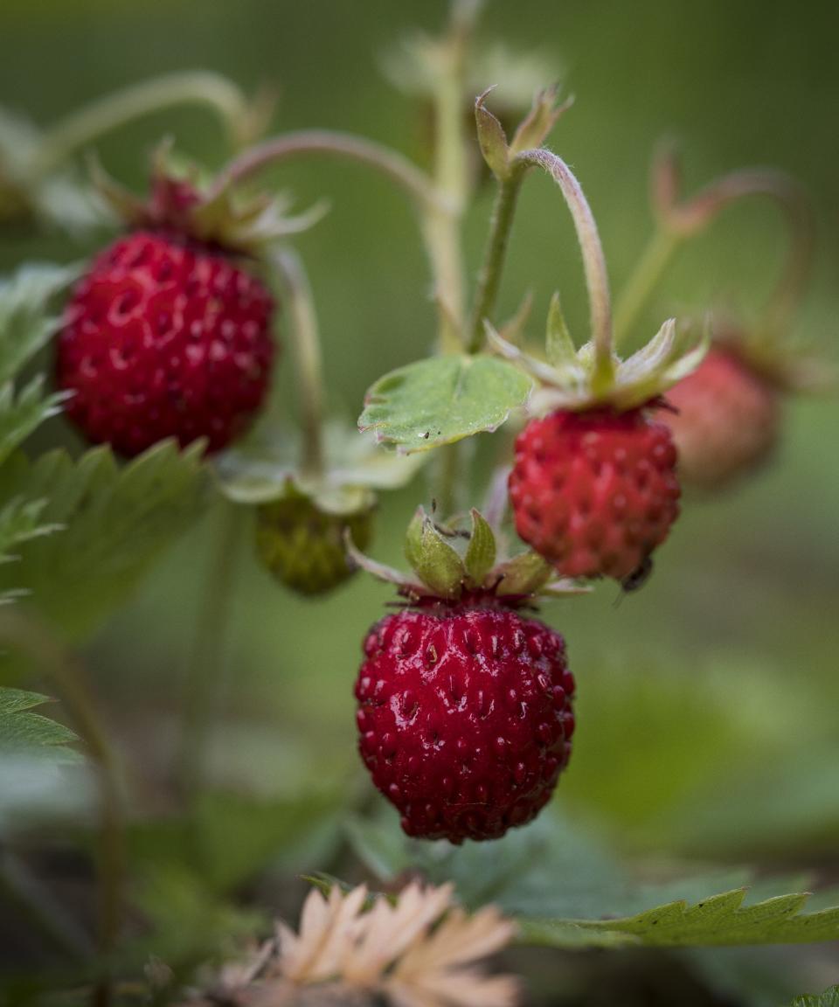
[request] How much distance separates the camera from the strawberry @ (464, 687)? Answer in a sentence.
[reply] The camera is separated from the strawberry @ (464, 687) by 10.0 centimeters.
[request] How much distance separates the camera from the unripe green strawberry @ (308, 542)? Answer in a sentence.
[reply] The camera is separated from the unripe green strawberry @ (308, 542) by 11.7 centimeters.
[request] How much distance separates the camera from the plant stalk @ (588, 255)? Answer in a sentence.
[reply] The camera is separated from the plant stalk @ (588, 255) by 9.7 centimeters.
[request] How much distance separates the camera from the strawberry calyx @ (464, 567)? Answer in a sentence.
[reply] The camera is separated from the strawberry calyx @ (464, 567) by 10.4 centimeters.
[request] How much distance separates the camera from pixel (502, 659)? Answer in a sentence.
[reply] The camera is separated from pixel (502, 659) by 10.1 centimeters.
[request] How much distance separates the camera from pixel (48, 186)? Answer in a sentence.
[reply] The camera is separated from pixel (48, 186) by 14.0 centimeters.
